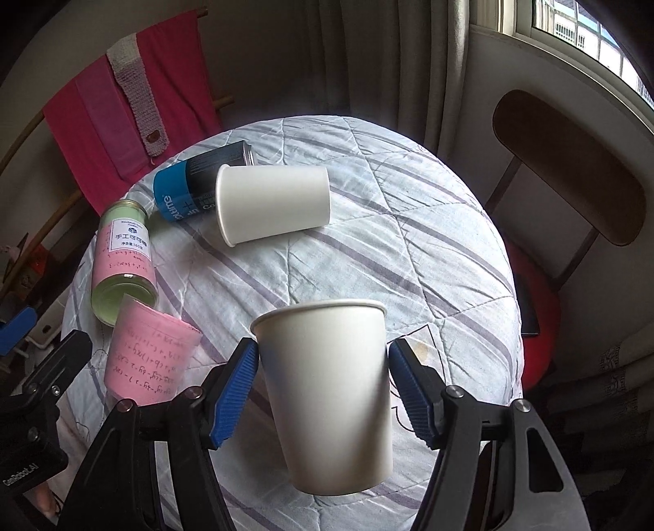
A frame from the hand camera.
1. Estimate the distance between the camera and the round table seen at column 408, row 245.
I'd estimate 7.8 inches.
2. How far from the camera would you say the white paper cup seen at column 331, row 392 is?
3.7 inches or so.
3. What is the depth value of pixel column 123, row 194?
30.8 inches, roughly.
4. Roughly how far is the round table seen at column 408, row 245 from the white paper cup seen at column 331, row 392 in the actual scene?
Looks like 5.7 inches.
5. Pixel column 345, row 412 — depth?
Looks like 3.6 inches.
